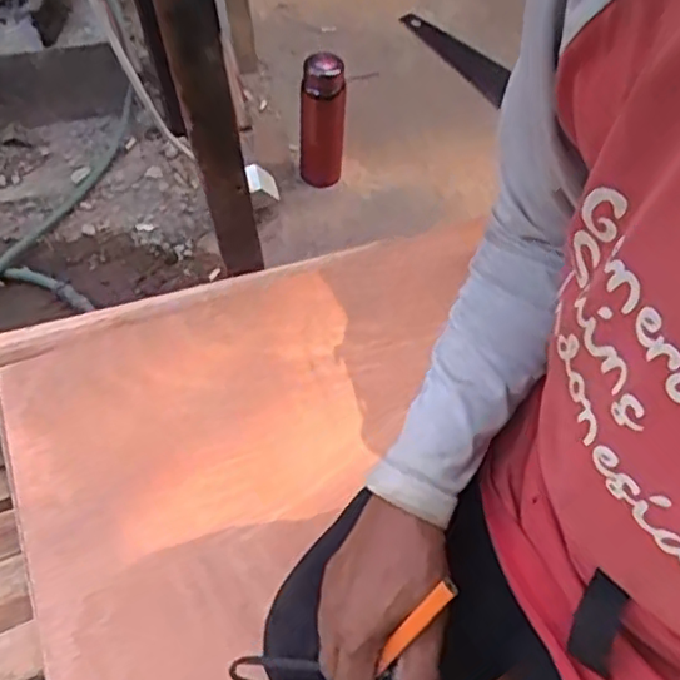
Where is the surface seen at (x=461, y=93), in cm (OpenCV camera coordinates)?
(24.3, -49.4, 151.3)

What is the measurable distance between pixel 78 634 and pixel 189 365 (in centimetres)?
31.9

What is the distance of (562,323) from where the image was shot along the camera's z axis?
0.37m

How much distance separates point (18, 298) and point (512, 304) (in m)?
0.96

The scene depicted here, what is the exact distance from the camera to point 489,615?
0.64 metres

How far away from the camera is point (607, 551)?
40.0cm

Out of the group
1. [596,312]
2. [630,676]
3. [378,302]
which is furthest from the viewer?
[378,302]

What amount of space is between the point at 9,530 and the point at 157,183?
717 millimetres

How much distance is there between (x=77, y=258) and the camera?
1.28m

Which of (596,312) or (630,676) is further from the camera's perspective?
(630,676)

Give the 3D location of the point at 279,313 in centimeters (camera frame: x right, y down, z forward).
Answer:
(-7.6, -3.3, 94.9)

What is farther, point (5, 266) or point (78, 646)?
point (5, 266)

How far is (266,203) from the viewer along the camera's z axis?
132.7 cm

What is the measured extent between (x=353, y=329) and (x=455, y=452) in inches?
17.30

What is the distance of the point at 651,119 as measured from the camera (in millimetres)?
275

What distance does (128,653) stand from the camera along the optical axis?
2.333ft

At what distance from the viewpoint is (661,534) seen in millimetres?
331

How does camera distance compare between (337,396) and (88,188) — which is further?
(88,188)

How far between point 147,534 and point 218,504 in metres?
0.08

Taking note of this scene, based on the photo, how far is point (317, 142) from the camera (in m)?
1.30

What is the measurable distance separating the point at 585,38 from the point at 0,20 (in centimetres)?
148.0

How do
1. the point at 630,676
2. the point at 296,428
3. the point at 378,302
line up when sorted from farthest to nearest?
the point at 378,302, the point at 296,428, the point at 630,676

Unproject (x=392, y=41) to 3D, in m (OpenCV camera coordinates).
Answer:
(0.114, -0.644, 1.631)
